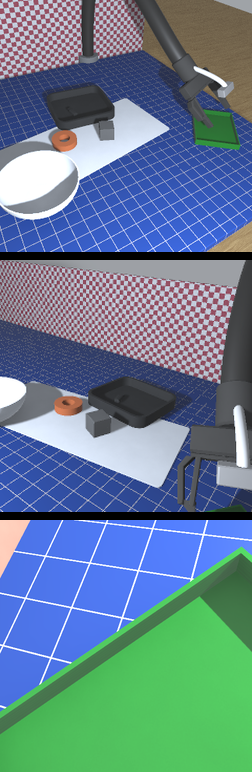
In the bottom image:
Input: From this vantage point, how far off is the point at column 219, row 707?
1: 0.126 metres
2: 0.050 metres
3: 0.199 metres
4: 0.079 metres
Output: 1
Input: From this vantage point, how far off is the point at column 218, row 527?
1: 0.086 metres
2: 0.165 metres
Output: 2
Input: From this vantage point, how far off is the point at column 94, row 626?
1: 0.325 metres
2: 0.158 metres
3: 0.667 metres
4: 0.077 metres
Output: 2
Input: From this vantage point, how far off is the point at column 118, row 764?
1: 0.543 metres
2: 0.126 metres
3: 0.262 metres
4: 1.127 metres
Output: 2
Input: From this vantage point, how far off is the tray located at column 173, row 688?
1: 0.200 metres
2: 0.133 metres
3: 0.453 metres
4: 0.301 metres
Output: 2
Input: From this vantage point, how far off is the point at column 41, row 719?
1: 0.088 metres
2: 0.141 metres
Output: 2
